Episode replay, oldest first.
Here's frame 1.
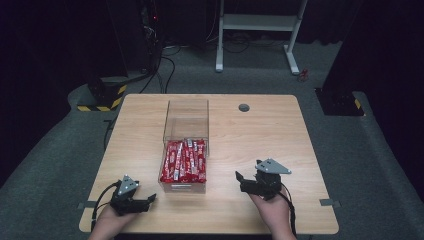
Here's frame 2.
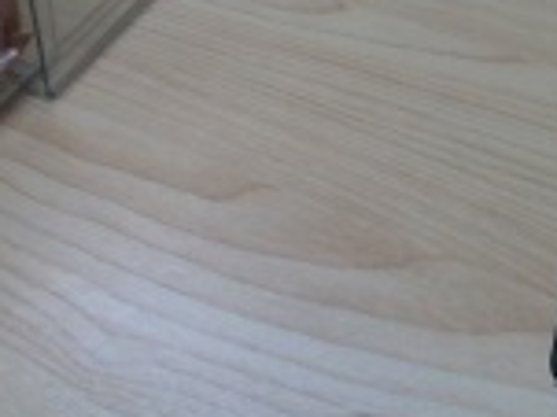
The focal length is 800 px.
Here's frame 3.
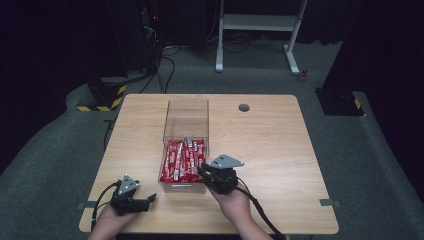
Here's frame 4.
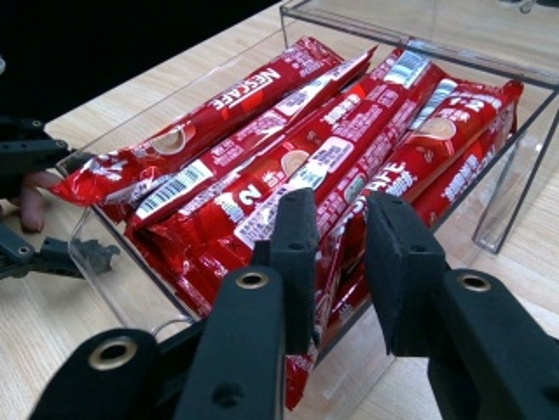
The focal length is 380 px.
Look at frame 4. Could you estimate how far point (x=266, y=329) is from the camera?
0.057 metres

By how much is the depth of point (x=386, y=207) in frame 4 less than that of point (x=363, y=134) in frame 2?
0.172 metres

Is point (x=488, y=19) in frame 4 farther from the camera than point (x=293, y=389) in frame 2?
yep

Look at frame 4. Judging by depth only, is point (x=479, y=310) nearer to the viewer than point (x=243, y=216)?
yep

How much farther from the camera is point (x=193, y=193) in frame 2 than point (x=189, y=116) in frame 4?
0.070 metres

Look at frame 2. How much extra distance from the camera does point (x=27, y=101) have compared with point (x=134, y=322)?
0.052 metres

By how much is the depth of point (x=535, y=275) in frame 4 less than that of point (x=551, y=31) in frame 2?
0.102 metres

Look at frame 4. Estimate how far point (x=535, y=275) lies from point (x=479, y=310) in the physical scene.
0.179 metres

